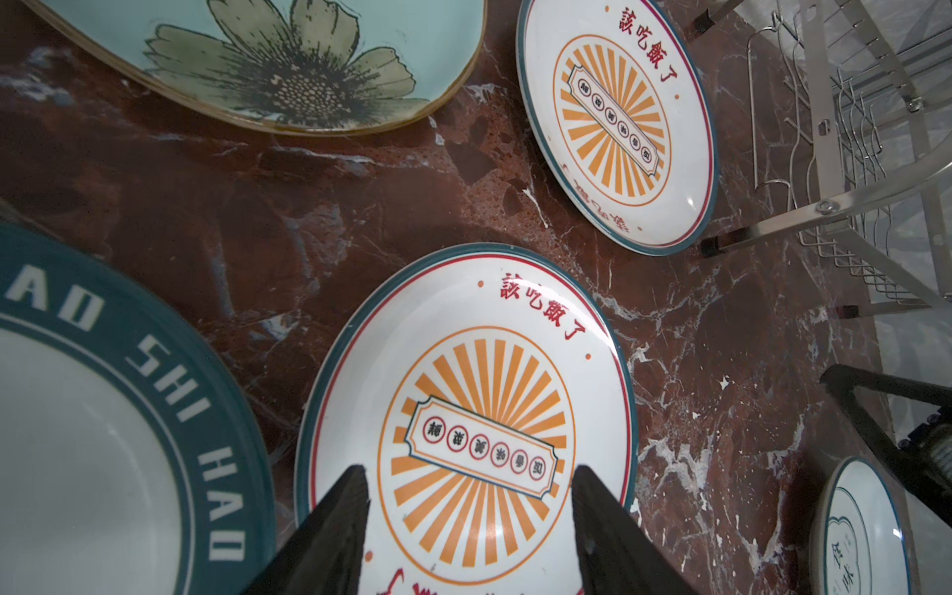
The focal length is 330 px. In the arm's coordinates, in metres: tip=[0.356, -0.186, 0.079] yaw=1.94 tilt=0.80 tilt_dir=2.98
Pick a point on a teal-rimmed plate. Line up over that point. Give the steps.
Teal-rimmed plate: pixel (103, 412)
Spot straight below the gripper: (404, 444)
Gap right in the picture ≈ -0.099 m
Gap up in the picture ≈ 0.019 m
Picture right, in the arm's axes = (cos(yaw), sin(yaw)) = (cos(1.94), sin(1.94)) = (-0.361, 0.933)
Picture up, in the arm's axes = (-sin(yaw), cos(yaw)) = (-0.933, -0.361)
Move = gap right · picture right + gap up · picture up = -0.099 · (-0.361, 0.933) + 0.019 · (-0.933, -0.361) = (0.018, -0.099) m
Goal = tip + move = (0.356, -0.186) + (0.018, -0.099) = (0.374, -0.285) m
Length of the move = √(0.018² + (-0.099)²) = 0.101 m
Lined up already (within 0.02 m)? 0.101 ≥ 0.02, so no
